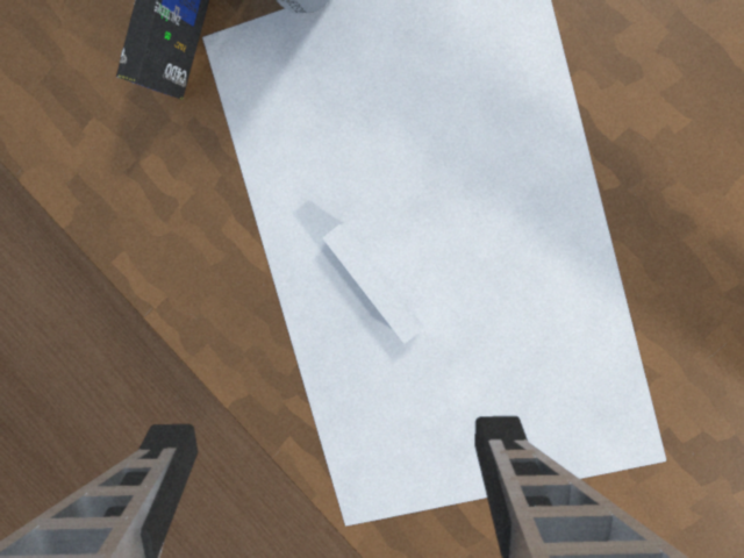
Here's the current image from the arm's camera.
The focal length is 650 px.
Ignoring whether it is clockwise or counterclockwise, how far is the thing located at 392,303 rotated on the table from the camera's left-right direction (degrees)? Around 52°.
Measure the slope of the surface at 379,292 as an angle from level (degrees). Around 0°.
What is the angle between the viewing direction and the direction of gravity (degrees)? Around 11°.
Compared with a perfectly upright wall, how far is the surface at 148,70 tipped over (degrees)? Around 0°.
